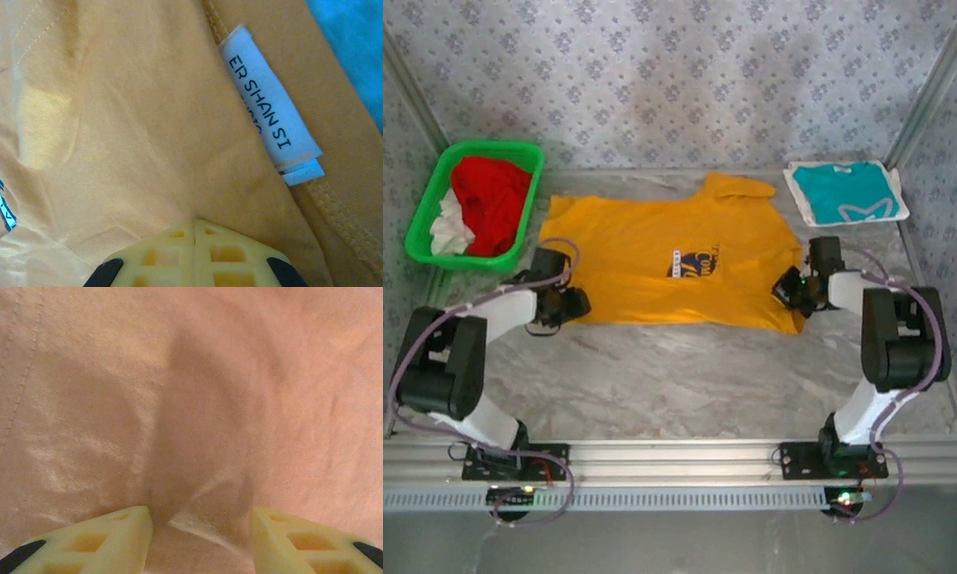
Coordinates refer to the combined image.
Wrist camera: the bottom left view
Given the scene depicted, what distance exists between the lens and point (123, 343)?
3.19 inches

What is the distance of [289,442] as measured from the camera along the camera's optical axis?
0.10 metres

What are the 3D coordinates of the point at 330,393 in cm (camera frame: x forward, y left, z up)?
(10.5, -6.1, 1.7)

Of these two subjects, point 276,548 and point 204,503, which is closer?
point 276,548

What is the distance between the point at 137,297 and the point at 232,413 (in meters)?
0.05

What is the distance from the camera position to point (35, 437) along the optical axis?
3.08 inches

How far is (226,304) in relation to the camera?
0.09m

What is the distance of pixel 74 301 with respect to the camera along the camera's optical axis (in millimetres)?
76

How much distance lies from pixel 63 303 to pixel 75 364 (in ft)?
0.06

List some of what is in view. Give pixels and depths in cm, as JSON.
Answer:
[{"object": "cloth", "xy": [203, 509], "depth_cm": 9.6}]

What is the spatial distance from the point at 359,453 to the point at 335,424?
22mm

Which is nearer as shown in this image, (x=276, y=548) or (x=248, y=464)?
(x=276, y=548)

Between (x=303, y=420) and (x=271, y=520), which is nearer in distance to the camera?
(x=271, y=520)

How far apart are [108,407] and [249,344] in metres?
0.06

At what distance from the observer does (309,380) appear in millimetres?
101

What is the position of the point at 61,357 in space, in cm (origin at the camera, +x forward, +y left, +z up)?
(7.7, 4.4, 2.4)

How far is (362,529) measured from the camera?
12.1cm

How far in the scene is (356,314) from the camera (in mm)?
102
